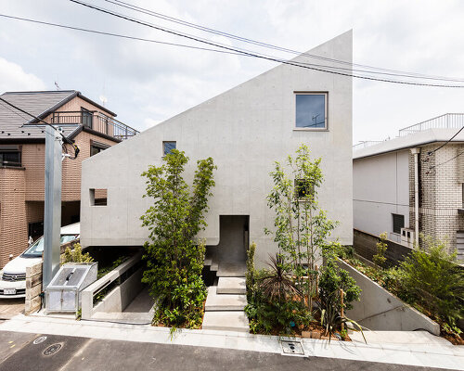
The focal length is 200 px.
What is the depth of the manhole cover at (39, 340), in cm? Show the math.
Edges: (32, 343), (46, 336)
Actual span ≈ 33.4 cm
Apparent span = √((46 - 32)² + (343 - 336)²) = 16 px
Distance = focal length × actual span / apparent span = 200 × 33.4 / 16 = 417.5 cm
